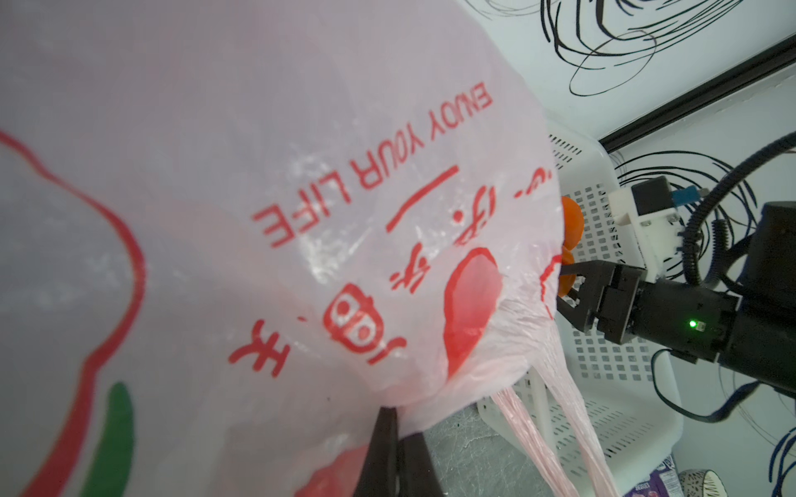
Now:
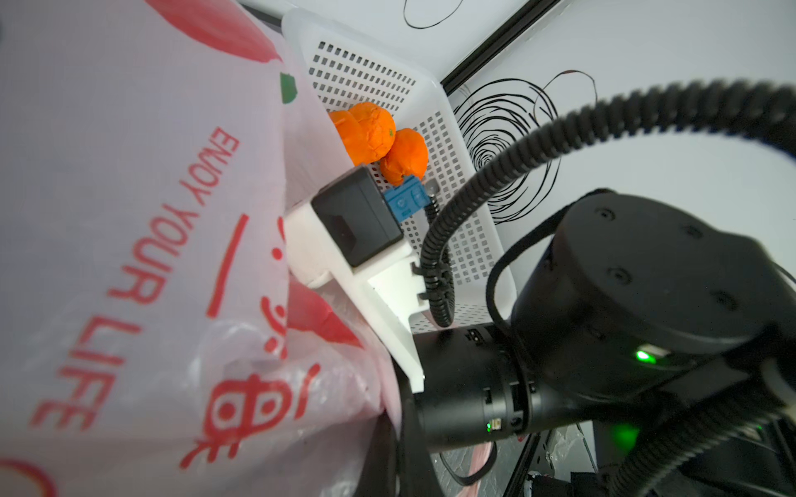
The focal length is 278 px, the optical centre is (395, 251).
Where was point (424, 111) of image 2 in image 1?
[583, 180]
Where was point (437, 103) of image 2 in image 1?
[600, 173]
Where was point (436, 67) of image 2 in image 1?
[591, 131]
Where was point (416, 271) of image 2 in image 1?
moved
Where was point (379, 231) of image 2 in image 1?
moved
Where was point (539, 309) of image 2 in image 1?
moved
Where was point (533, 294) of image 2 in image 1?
moved
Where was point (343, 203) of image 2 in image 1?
moved
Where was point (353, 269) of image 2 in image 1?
moved
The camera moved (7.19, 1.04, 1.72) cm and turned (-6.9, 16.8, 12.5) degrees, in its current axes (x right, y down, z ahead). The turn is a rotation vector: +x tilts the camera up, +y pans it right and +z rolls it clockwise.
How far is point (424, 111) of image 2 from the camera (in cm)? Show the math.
Same point in image 1: (583, 180)
Lens distortion: small, but non-square pixels can throw off triangulation
Depth: about 43.7 cm
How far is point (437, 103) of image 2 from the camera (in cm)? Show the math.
Same point in image 1: (600, 173)
Lens distortion: small, but non-square pixels can throw off triangulation
Depth: about 42.6 cm
